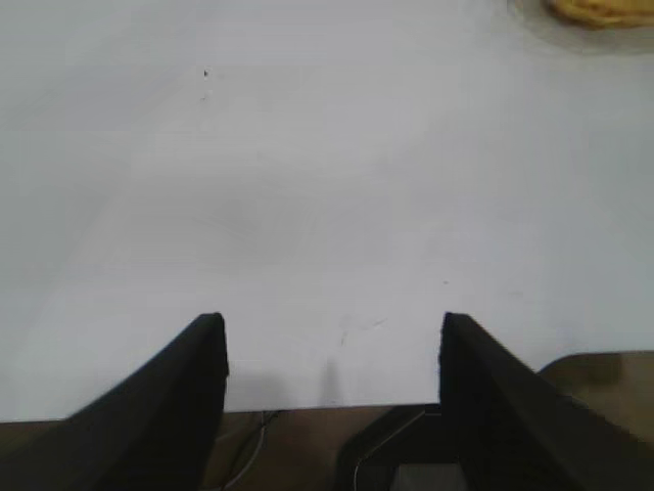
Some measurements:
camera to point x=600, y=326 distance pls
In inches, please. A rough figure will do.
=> 12 inches.
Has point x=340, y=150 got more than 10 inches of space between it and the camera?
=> Yes.
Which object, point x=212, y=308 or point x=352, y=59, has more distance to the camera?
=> Point x=352, y=59.
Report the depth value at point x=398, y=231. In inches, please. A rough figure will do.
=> 13 inches.
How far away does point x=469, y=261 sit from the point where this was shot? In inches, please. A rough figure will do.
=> 13 inches.
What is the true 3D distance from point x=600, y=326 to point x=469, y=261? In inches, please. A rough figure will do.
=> 3 inches.
